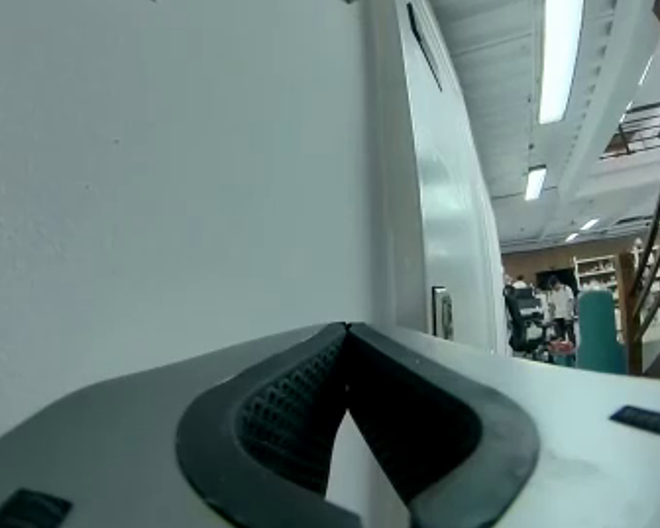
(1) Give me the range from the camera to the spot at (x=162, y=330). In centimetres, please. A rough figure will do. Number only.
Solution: 10
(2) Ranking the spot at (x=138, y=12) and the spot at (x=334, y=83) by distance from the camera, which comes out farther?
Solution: spot at (x=334, y=83)
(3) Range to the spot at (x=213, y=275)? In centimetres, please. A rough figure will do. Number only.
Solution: 12
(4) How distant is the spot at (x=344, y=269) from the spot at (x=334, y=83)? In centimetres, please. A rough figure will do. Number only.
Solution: 15
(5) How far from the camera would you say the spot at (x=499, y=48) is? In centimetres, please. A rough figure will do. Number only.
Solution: 142
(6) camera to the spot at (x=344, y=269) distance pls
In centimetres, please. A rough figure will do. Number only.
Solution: 21
